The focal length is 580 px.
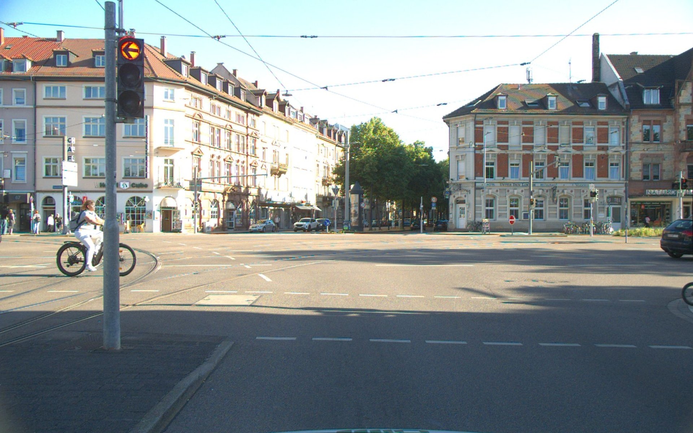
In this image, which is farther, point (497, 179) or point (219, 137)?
point (219, 137)

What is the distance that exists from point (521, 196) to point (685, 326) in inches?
2016

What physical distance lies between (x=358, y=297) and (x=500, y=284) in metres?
3.90

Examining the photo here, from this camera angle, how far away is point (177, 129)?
191ft

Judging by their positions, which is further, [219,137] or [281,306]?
[219,137]

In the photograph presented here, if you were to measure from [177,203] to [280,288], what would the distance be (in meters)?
49.0

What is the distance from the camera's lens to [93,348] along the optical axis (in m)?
6.16

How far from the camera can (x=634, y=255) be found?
2122 cm

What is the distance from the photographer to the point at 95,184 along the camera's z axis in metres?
57.1

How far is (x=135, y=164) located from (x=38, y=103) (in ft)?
36.2

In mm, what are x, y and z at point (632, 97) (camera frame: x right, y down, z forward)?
(28288, -11094, 58803)

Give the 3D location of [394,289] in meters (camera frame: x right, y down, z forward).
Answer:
(0.83, 1.44, 11.52)

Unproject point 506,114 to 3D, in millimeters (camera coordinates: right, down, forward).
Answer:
(15172, -9208, 57328)

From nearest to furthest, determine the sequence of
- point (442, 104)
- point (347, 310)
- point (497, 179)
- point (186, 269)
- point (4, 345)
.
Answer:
point (4, 345) < point (347, 310) < point (186, 269) < point (442, 104) < point (497, 179)

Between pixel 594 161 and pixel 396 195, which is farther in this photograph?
pixel 396 195

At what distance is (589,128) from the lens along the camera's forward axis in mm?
58541

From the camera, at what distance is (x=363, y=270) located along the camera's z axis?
50.1 feet

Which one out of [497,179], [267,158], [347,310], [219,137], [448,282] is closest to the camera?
[347,310]

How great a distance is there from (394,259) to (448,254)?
2.95 metres

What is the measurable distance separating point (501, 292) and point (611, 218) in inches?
2053

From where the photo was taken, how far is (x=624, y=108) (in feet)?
192

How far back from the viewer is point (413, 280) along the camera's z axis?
523 inches

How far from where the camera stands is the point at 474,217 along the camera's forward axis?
190 feet
